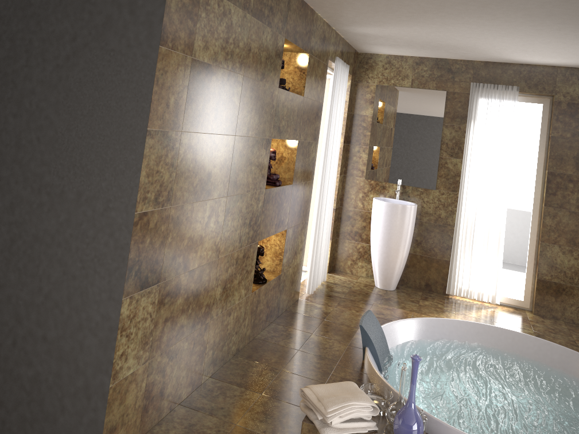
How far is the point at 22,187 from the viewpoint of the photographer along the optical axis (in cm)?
233

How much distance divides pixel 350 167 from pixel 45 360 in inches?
155

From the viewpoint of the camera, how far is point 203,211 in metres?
2.70

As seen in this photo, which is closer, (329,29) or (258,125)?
(258,125)

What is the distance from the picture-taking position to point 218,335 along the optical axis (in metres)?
3.22

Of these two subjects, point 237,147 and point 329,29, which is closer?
point 237,147

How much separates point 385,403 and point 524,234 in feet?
18.5

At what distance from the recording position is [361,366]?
131 inches

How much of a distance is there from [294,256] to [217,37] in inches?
92.8

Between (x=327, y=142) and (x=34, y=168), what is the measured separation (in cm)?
285

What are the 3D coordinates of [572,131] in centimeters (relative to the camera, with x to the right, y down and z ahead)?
(283, -84, 489)

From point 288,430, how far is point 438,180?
3354 mm

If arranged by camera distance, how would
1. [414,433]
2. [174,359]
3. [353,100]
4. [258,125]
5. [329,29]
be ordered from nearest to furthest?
[414,433], [174,359], [258,125], [329,29], [353,100]

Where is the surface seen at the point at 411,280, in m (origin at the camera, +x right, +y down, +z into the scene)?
(1.31, 0.65, 5.61)

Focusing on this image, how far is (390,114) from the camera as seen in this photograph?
214 inches

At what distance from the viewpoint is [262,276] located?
153 inches

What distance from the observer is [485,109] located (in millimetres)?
5093

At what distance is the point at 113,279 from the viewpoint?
2.20 metres

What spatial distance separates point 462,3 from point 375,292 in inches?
121

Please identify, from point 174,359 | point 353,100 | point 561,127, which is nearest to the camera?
point 174,359

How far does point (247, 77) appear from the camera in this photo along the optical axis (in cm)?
287

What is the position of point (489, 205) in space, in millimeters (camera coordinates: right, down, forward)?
(2067, -122, 5238)

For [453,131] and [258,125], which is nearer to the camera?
[258,125]
